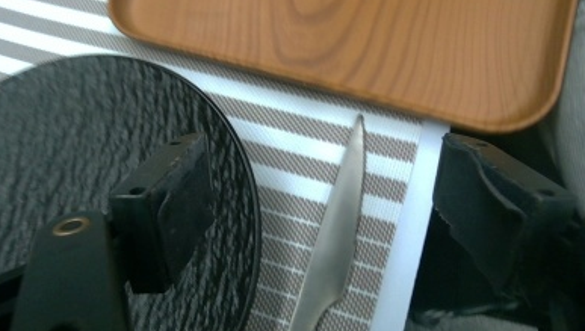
**Question:** Depth of the black plate seen at x=71, y=150 from the viewer?
**Answer:** 19.1 centimetres.

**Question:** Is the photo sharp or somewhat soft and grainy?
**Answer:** Somewhat soft and grainy

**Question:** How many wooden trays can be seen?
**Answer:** One

**Question:** distance from the black plate seen at x=71, y=150 to the knife seen at x=336, y=235?
**Answer:** 15.8 centimetres.

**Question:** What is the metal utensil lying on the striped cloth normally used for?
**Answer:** Cutting food

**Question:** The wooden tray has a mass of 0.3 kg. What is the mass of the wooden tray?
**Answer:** The wooden tray has a mass of 0.3 kg.

